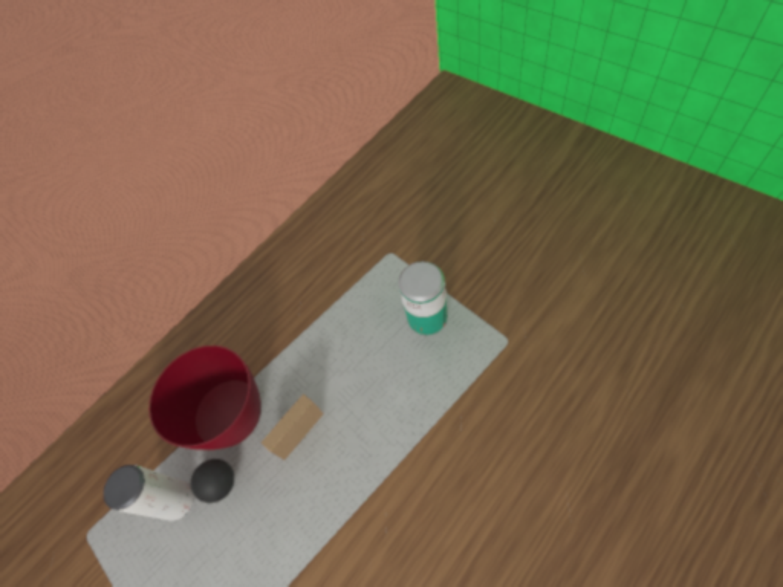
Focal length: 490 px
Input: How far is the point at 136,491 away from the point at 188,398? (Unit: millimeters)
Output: 186
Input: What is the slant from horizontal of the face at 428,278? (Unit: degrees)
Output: 0
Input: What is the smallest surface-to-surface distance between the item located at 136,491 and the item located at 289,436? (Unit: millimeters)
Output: 127
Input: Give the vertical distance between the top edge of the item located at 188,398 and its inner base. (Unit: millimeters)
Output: 95
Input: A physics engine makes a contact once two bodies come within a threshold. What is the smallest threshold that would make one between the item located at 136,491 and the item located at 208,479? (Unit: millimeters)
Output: 11
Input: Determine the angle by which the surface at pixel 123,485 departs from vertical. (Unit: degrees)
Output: 90
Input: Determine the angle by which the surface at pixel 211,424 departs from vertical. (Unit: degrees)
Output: 90
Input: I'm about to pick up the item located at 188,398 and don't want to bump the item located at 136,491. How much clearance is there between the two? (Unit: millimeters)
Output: 38
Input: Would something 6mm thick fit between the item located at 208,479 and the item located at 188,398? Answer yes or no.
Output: yes
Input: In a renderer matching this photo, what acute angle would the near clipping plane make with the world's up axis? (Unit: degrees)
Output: 59
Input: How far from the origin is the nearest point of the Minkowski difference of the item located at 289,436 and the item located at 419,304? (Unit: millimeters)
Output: 190
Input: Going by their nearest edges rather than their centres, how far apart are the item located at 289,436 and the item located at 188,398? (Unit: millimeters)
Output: 34
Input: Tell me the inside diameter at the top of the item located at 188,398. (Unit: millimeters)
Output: 143
